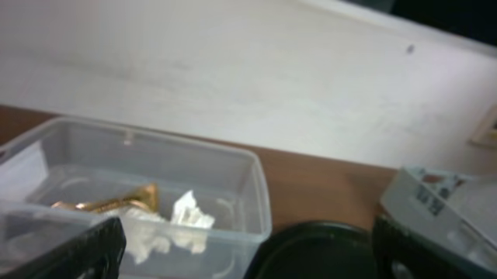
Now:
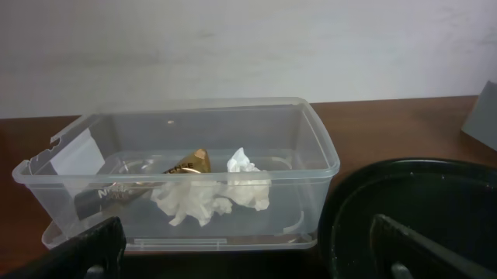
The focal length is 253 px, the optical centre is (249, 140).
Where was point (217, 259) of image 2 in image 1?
out of view
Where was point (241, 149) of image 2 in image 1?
[190, 192]
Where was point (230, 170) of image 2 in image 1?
[175, 211]
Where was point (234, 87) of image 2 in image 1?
[197, 118]
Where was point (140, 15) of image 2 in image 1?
[122, 31]
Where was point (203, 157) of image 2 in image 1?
[152, 192]
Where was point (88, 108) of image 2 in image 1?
[39, 103]
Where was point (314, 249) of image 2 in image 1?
out of view
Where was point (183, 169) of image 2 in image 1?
[130, 202]
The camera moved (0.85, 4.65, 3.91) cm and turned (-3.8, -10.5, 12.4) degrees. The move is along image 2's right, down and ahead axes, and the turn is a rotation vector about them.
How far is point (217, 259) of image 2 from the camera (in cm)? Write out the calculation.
In image 1: out of view, so can't triangulate
Depth by eye ≈ 26.7 cm
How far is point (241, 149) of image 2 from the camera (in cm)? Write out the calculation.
In image 1: (190, 192)
Lens distortion: small
Without the rotation = (190, 192) rotated by (3.8, 10.5, -12.4) degrees = (248, 180)
Shift in y = 180 − 149 = 31 px
Pixels from centre = 180 − 140 = 40 px
Depth = (focal length × move down − pixels from centre × move ahead) / shift = (253 × 4.65 − 40 × 3.91) / 31 = (1176.45 − 156.4) / 31 = 1020.05 / 31 = 32.9 cm
